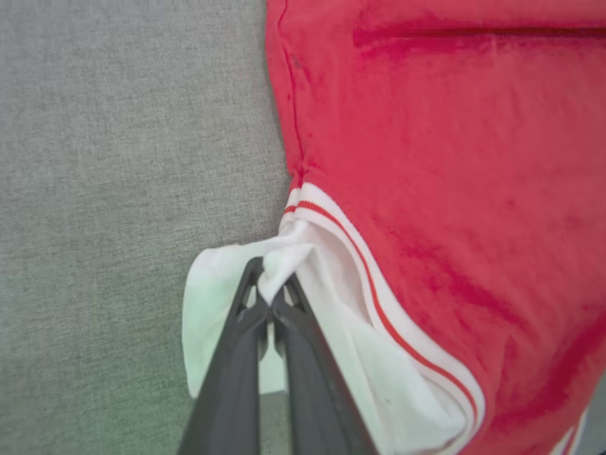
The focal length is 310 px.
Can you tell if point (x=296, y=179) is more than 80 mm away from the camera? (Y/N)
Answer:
Y
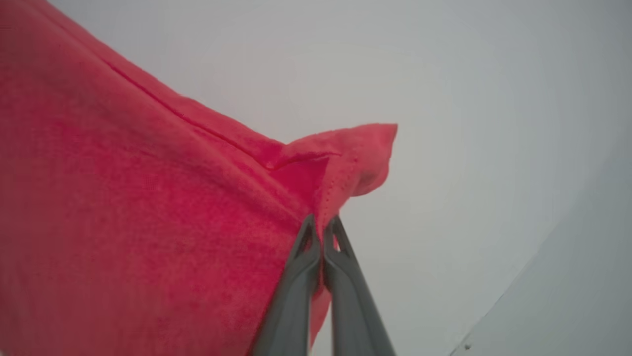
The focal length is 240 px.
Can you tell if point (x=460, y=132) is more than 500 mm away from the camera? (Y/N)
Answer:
N
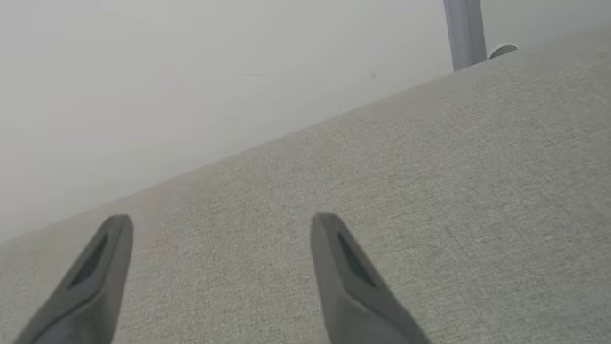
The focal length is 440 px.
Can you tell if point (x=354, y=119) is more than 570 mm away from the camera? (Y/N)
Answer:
N
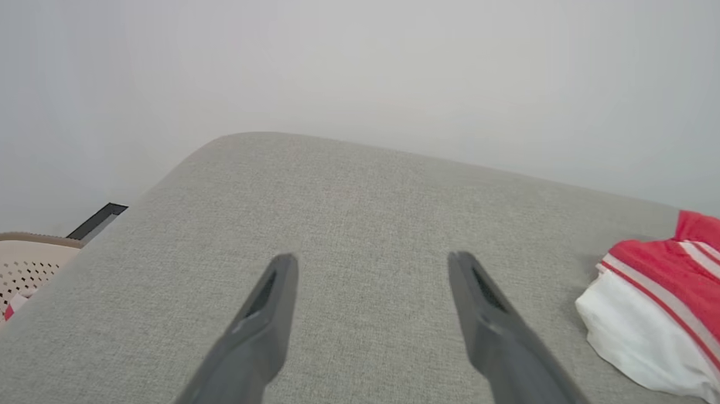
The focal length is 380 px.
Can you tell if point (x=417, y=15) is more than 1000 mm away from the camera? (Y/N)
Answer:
N
